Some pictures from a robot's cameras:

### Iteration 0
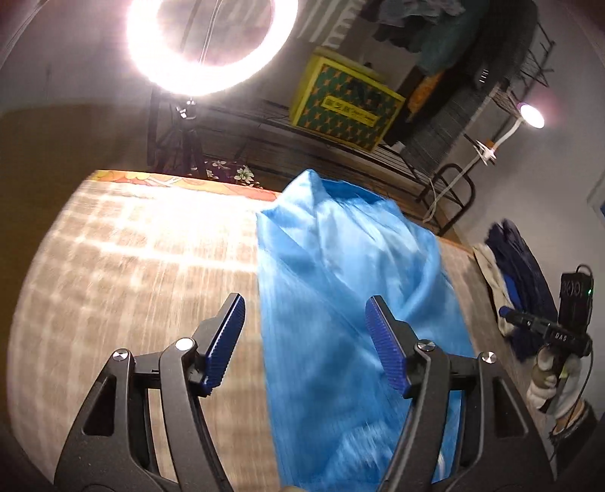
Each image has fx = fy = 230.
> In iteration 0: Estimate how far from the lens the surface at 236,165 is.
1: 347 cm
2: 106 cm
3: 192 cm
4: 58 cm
4: 58 cm

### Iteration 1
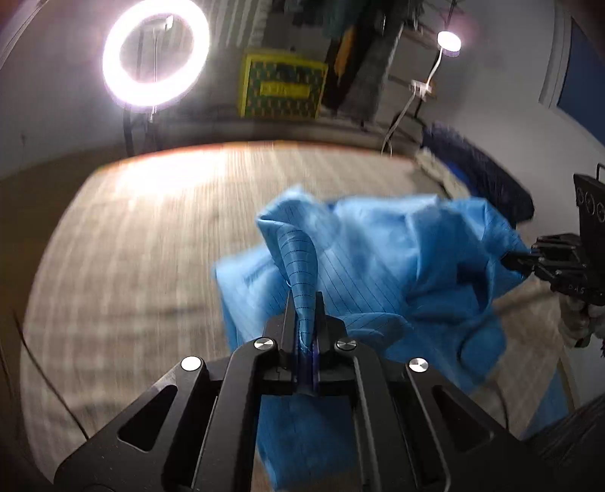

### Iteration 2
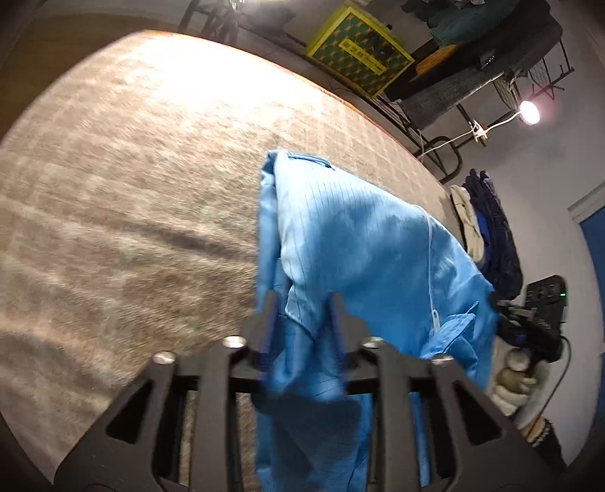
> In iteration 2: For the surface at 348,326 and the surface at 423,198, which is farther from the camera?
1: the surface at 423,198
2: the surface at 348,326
1: the surface at 423,198
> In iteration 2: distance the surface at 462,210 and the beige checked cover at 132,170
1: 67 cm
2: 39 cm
1: 67 cm
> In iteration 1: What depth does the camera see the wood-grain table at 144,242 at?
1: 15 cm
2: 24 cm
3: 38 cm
2: 24 cm
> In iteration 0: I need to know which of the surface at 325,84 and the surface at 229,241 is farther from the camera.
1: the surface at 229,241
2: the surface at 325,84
2: the surface at 325,84
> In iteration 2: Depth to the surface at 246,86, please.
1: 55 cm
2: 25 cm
2: 25 cm
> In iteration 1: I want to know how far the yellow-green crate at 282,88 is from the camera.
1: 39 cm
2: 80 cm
2: 80 cm
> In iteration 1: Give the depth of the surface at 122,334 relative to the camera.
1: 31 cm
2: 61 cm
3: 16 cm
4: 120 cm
3: 16 cm
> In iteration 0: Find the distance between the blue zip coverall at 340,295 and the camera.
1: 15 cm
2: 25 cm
2: 25 cm
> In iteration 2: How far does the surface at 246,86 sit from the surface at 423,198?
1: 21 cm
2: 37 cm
2: 37 cm
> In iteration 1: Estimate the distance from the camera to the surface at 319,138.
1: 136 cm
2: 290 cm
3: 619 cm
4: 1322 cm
1: 136 cm
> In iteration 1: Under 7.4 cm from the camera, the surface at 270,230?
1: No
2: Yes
1: No
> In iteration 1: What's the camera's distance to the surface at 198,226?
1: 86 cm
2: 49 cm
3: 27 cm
3: 27 cm
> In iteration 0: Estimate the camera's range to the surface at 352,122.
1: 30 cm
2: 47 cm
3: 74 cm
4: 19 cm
3: 74 cm
